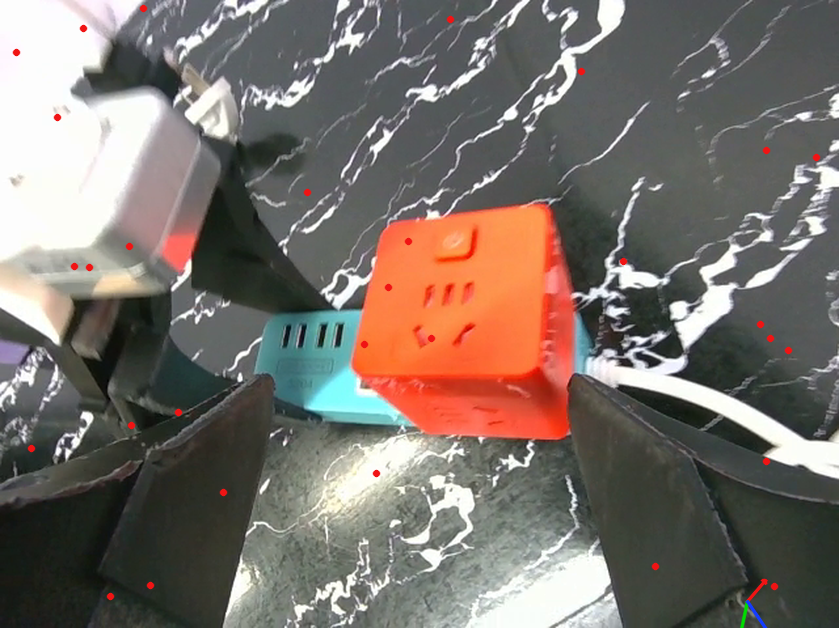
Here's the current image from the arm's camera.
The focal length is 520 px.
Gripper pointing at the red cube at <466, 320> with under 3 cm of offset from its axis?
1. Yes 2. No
1.
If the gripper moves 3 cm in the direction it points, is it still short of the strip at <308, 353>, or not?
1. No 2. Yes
2.
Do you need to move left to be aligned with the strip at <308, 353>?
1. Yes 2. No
1.
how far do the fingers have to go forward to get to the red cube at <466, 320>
1.7 cm
